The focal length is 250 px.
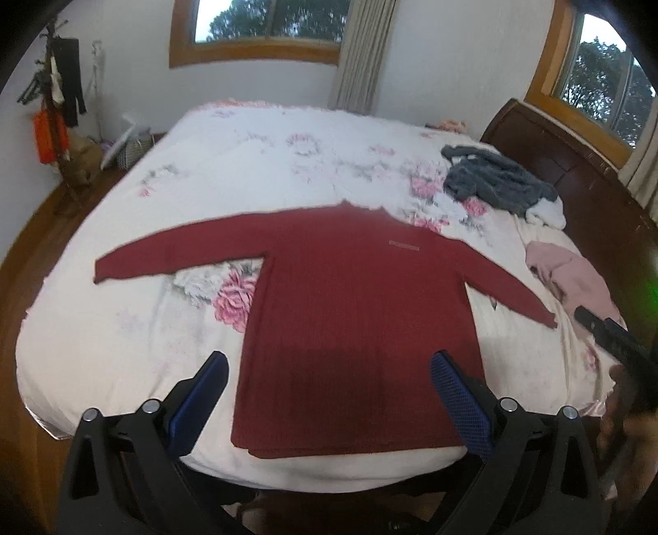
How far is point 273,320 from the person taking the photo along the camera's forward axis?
44.0 cm

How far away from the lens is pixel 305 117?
1191mm

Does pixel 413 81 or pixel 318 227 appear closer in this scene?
pixel 318 227

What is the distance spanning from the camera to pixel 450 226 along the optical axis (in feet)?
2.389

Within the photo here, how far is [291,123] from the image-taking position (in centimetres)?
111.0

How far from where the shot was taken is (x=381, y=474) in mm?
320

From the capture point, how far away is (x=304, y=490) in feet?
1.009

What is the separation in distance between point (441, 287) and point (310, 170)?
0.600 metres

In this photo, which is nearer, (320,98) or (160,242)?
(160,242)

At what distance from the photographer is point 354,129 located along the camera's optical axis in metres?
1.164

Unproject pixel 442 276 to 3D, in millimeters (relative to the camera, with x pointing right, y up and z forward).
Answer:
(283, 9, 577)

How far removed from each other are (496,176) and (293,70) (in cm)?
167.7

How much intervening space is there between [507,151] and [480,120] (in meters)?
0.653

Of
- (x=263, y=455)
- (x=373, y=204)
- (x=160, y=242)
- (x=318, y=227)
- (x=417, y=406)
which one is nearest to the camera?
(x=263, y=455)

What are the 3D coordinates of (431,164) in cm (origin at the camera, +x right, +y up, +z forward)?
(48.3, 54.0, 102.2)

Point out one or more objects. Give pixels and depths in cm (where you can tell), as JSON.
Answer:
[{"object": "grey fleece garment", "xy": [498, 185], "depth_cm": 86.3}, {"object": "coat stand", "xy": [57, 103]}, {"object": "pink garment", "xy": [571, 275]}, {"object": "floral bedspread", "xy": [123, 329], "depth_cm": 35.8}, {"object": "dark wooden headboard", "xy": [576, 164]}, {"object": "dark red ribbed sweater", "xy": [353, 312], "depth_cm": 48.3}]

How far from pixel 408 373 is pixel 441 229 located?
481 mm

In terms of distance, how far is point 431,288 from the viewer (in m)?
0.550
